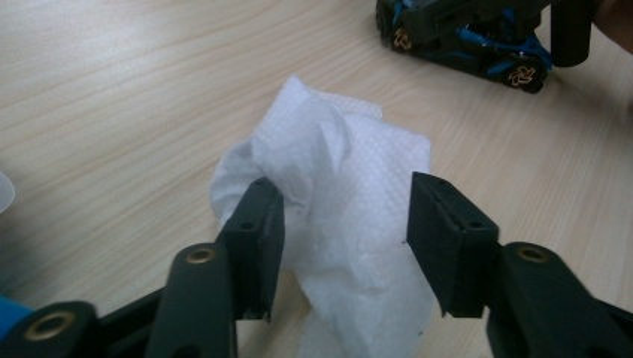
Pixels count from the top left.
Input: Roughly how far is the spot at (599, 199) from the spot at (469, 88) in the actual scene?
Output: about 4.1 in
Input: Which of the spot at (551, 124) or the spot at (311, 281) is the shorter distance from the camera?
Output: the spot at (311, 281)
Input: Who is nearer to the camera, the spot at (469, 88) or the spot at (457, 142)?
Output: the spot at (457, 142)
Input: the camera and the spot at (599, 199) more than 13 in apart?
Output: no
